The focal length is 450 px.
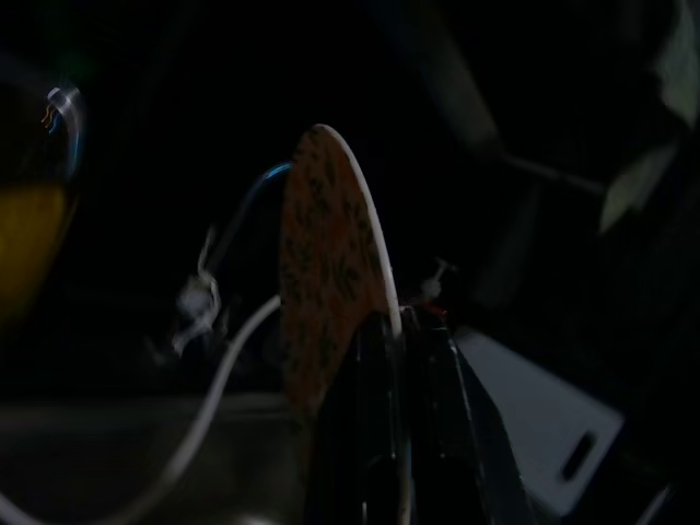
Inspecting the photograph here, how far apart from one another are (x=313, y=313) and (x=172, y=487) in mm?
402

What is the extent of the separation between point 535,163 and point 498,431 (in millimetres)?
848

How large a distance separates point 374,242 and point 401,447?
0.06m

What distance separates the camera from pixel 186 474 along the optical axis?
1.569 feet

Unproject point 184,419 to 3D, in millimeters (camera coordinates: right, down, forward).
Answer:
(-182, 171, 475)

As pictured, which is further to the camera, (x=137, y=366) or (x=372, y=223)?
(x=137, y=366)

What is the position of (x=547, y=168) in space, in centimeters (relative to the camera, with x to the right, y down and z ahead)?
(36.2, -17.1, 82.2)

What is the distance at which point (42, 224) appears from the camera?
335 millimetres

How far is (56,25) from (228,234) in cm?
22.6

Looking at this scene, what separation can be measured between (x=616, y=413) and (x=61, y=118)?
2.965 feet

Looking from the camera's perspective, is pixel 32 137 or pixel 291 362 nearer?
pixel 291 362

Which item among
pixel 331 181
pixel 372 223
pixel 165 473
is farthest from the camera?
pixel 165 473

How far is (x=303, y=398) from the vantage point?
0.19m

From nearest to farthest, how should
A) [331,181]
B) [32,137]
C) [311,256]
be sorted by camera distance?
[331,181], [311,256], [32,137]

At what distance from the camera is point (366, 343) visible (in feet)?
0.28

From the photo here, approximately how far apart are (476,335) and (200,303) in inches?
22.79

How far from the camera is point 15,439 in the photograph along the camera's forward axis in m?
0.34

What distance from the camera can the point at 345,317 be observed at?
0.15 meters

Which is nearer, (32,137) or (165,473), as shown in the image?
(32,137)

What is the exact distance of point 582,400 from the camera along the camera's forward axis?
796 millimetres

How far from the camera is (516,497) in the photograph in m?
0.06

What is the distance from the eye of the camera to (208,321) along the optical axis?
0.47 metres

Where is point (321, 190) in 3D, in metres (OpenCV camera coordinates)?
(-0.012, -0.025, 0.159)
